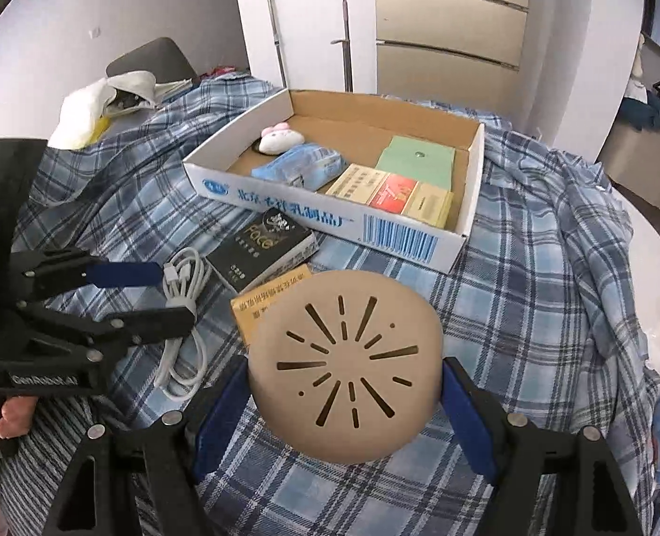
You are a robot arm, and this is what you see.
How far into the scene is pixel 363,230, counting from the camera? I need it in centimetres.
19.3 cm
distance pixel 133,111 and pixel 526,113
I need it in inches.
67.5 in
